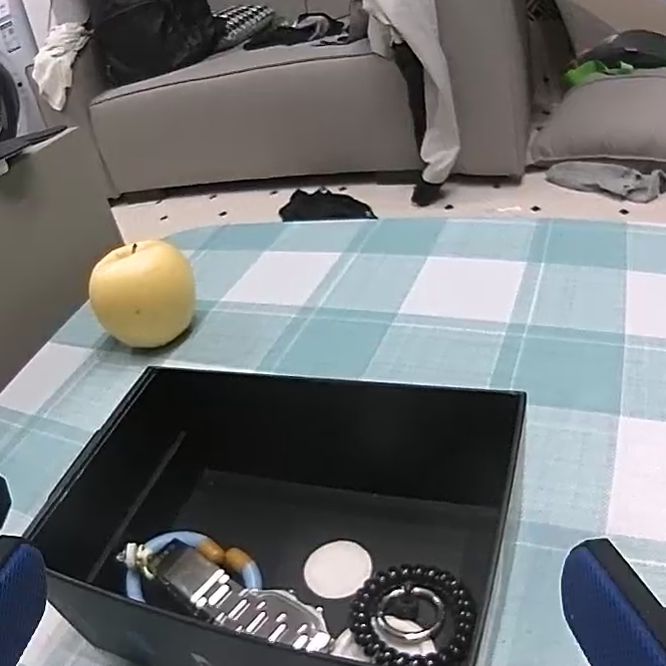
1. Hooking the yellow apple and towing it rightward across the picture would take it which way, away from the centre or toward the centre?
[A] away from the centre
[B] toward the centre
[B] toward the centre
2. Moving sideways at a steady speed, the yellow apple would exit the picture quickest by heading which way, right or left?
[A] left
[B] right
[A] left
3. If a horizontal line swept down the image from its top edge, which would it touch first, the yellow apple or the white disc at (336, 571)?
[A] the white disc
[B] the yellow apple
[B] the yellow apple
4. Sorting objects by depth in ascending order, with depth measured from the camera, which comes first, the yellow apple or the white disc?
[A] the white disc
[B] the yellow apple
[A] the white disc
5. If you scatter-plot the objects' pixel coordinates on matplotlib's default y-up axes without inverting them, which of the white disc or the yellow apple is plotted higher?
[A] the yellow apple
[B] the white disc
[B] the white disc
